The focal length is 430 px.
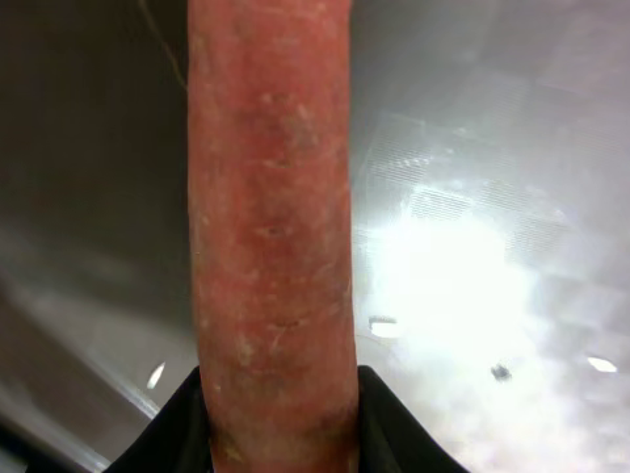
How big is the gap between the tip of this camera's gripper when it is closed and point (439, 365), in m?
0.05

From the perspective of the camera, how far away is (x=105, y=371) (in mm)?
107

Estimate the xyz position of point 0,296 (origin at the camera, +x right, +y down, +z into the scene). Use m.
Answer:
(-0.072, 0.014, 0.092)

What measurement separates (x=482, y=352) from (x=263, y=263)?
80mm

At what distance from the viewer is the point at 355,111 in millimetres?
79

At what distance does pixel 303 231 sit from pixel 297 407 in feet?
0.09

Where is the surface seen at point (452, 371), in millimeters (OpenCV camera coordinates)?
(37, 37, 118)

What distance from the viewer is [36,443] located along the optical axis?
0.10 m

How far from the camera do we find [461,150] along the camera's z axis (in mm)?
85

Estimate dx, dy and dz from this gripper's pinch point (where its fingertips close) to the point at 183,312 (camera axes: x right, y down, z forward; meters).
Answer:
(-0.024, -0.016, 0.006)

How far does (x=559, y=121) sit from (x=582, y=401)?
89 millimetres

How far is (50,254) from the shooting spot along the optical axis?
0.293ft

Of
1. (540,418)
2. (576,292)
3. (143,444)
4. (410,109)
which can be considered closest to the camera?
(143,444)

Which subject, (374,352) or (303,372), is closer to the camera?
(303,372)

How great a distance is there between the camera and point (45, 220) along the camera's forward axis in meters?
0.09

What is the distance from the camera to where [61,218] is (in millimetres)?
85

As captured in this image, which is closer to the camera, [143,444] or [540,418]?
[143,444]

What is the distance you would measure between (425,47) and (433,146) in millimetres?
18

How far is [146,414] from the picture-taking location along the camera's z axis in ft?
0.38

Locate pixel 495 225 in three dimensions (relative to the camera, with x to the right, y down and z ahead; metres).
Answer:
(0.039, -0.002, 0.095)

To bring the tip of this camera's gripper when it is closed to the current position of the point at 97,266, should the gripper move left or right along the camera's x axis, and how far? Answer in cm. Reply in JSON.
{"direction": "left", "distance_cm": 4.1}

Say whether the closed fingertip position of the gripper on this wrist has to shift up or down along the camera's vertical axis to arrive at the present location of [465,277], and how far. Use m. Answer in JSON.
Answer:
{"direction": "up", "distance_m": 0.024}

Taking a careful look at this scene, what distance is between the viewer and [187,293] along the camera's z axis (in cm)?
9.8

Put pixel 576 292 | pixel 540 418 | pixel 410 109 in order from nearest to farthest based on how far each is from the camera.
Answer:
1. pixel 410 109
2. pixel 576 292
3. pixel 540 418

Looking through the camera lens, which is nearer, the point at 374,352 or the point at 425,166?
the point at 425,166

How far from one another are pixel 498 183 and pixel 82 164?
8.3cm

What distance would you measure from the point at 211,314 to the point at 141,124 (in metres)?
0.04
